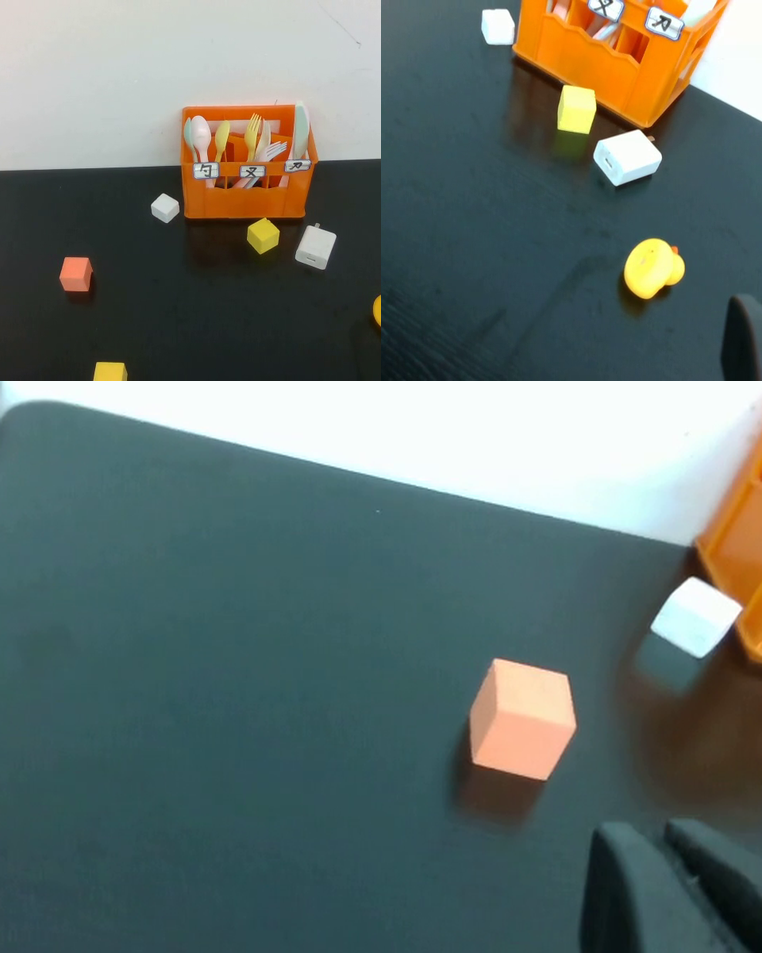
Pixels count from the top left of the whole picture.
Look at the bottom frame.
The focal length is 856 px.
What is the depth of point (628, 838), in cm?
10.4
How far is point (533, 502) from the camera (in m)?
0.619
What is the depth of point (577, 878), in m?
0.367
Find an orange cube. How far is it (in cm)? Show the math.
Location: (523, 718)
Edges: (509, 773), (536, 667)
Size in pixels = √((536 − 509)² + (773 − 667)²) = 109 px
Physical size ≈ 5.2 cm
Distance = focal length × physical size / size in pixels = 856 × 5.2 / 109 = 40.8 cm
